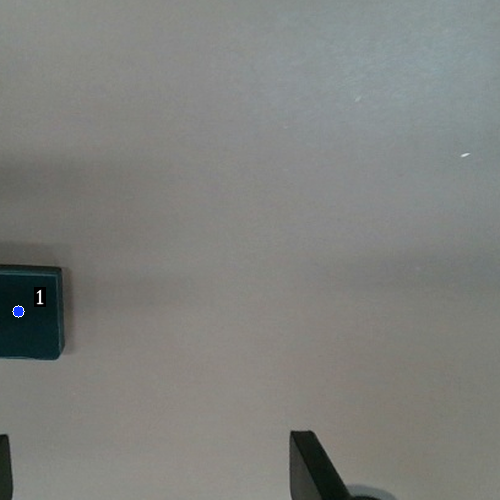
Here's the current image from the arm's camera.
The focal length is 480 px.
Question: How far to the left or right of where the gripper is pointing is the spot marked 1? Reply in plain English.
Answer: I need to move sideways to line up with the spot marked 1, and the move is 4.9 inches to the left.

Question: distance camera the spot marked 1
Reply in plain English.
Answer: In this image, the depth of the spot marked 1 is roughly 15.8 inches.

